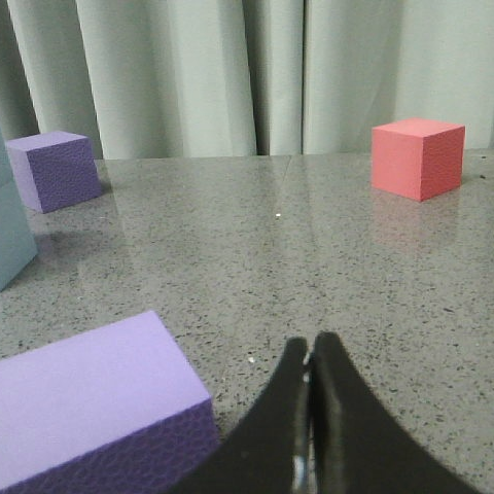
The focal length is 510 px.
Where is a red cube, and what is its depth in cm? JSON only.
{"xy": [416, 151], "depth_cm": 44.9}
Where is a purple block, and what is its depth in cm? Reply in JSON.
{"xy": [55, 172], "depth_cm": 47.4}
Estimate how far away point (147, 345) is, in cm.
17.7
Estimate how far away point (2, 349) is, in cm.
28.2
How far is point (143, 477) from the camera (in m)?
0.147
